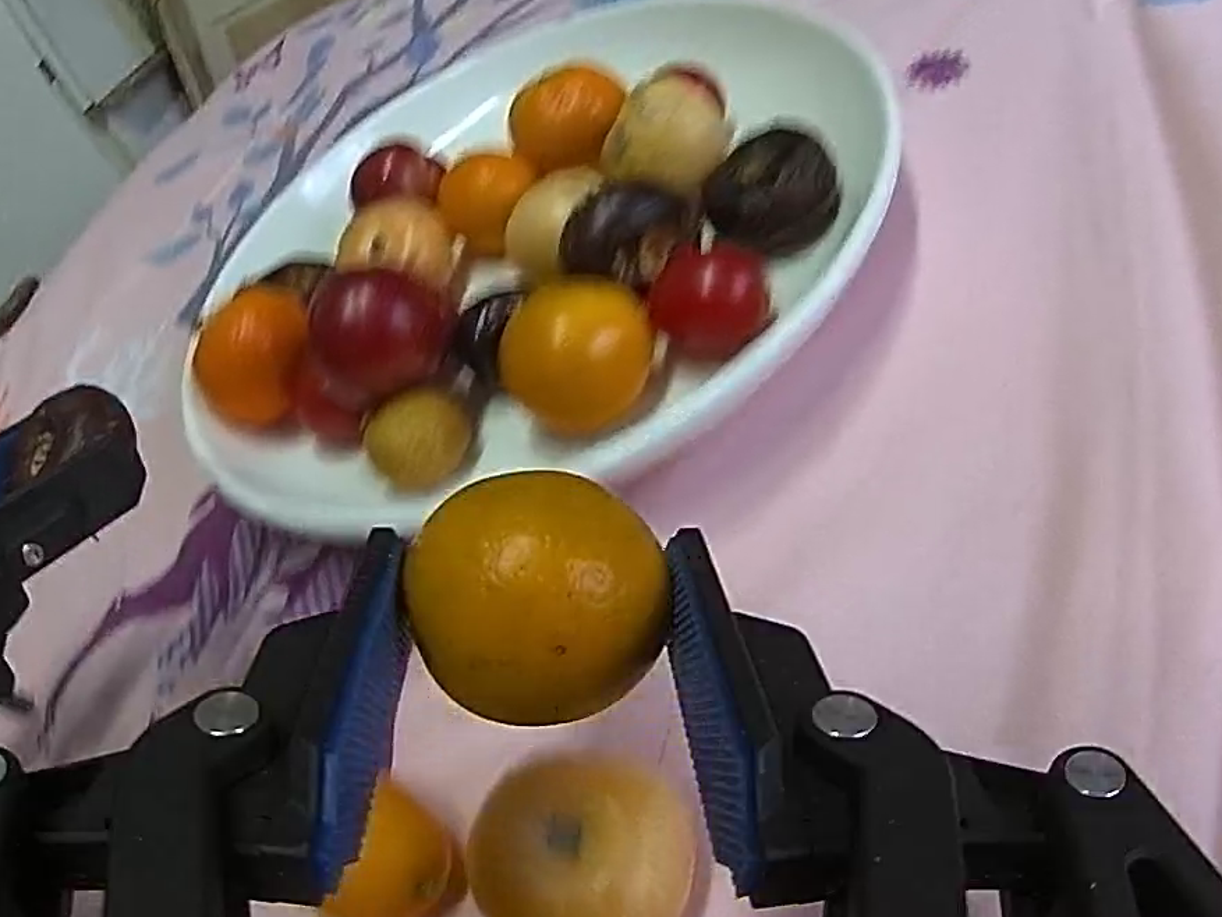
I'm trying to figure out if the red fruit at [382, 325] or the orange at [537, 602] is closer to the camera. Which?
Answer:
the orange
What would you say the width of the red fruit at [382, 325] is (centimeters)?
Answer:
3.9 cm
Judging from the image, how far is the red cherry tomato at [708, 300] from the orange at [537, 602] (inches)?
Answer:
4.7 in
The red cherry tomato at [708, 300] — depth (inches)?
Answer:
8.2 in
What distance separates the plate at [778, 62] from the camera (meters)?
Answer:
0.288 m
